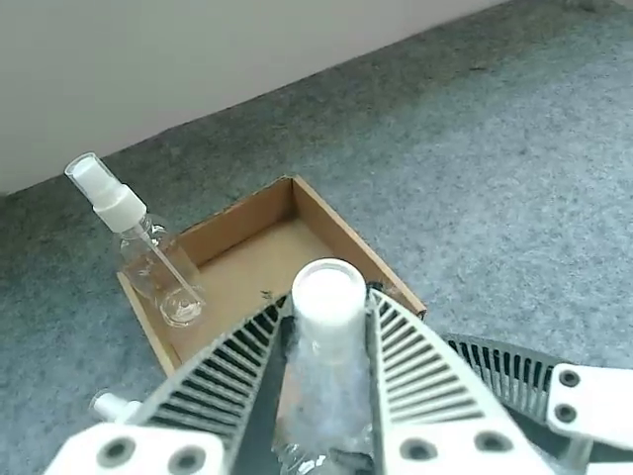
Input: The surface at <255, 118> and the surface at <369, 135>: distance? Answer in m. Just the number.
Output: 0.114
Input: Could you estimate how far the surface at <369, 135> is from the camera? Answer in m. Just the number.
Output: 0.421
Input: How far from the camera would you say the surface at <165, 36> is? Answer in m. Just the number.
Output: 0.398
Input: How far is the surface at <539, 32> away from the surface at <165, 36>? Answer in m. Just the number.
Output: 0.397
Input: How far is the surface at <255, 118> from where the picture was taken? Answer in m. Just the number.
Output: 0.443
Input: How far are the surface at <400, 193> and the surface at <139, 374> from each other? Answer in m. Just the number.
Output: 0.243
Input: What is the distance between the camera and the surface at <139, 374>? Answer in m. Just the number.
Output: 0.304
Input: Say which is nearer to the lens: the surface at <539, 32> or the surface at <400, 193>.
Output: surface at <400, 193>
